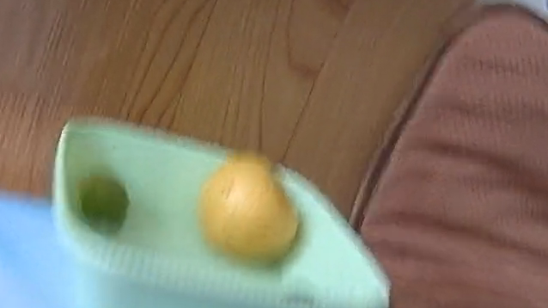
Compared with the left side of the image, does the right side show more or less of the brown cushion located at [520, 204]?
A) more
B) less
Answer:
A
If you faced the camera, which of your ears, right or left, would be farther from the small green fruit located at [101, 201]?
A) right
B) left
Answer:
B
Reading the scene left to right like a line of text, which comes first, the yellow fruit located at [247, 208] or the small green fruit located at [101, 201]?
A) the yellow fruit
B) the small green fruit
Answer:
B
